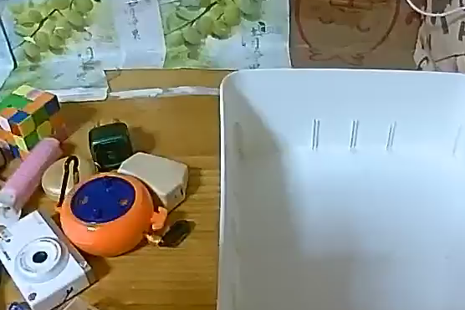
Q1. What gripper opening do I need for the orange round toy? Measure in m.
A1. About 0.075 m

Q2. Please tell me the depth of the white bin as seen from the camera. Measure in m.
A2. About 0.402 m

